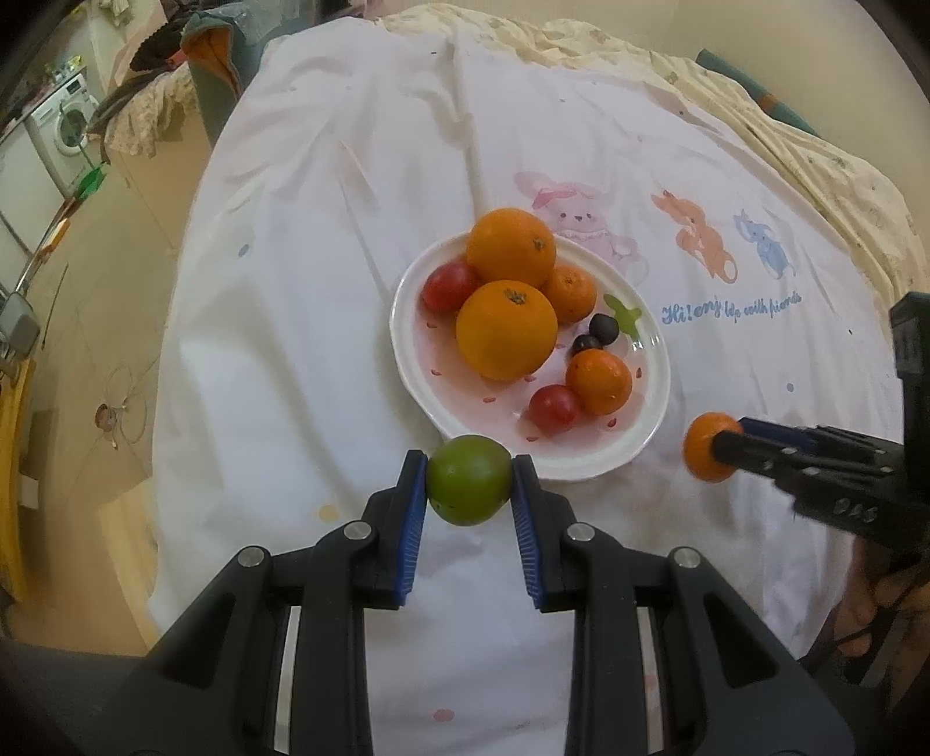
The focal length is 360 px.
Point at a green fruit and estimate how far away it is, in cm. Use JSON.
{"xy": [469, 473], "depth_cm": 10.8}
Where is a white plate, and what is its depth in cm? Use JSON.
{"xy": [463, 402], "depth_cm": 21.4}
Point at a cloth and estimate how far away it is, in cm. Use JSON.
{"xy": [366, 145], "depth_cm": 29.7}
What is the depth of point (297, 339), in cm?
19.1
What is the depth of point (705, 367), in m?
0.253
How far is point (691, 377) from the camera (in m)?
0.250
